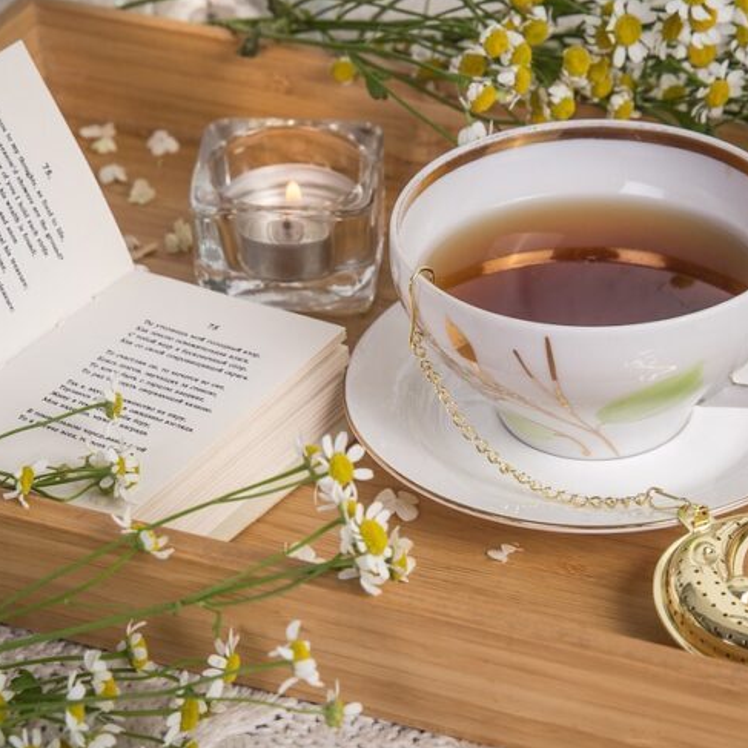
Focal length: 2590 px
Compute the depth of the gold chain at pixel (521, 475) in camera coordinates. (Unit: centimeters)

61.5 centimeters

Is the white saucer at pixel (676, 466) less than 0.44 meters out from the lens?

nope

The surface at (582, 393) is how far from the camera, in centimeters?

60.1 centimeters

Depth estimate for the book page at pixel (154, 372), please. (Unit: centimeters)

65.3 centimeters

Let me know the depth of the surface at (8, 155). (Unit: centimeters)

67.6 centimeters

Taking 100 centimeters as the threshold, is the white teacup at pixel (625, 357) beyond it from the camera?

nope

